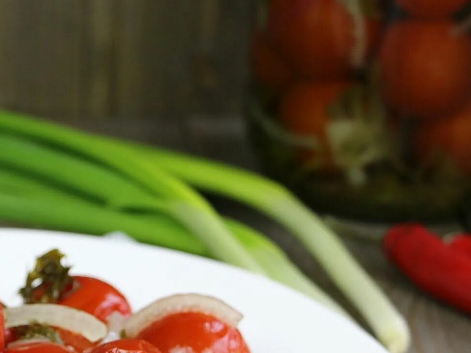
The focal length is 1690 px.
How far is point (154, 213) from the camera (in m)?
0.74
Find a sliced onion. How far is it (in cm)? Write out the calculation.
Position in the image: (180, 307)
Edge pixels: (126, 319), (240, 312)
Span in pixels = √((240 - 126)² + (319 - 312)²) = 114 px
True span ≈ 3.6 cm
Depth = focal length × true span / span in pixels = 1690 × 3.6 / 114 = 53.4 cm
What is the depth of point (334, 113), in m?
0.72
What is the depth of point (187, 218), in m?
0.70
